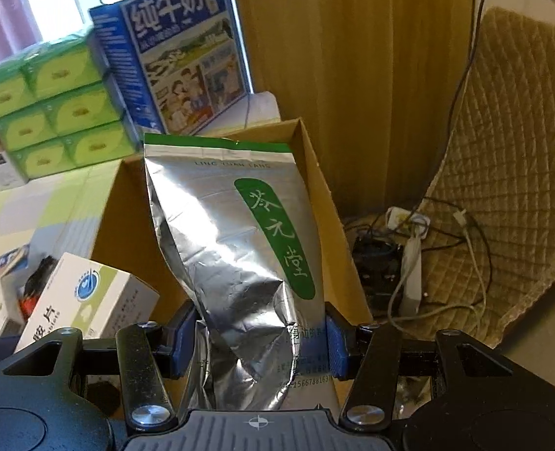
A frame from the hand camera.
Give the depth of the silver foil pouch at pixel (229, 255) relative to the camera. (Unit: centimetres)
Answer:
11.6cm.
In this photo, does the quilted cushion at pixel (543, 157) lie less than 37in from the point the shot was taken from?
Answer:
Yes.
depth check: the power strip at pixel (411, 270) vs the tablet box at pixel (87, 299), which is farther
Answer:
The power strip.
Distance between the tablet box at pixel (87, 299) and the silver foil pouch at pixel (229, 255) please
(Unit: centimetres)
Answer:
10.0cm.
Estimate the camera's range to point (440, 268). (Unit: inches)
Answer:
29.8in.
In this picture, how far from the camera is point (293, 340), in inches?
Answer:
4.3in.
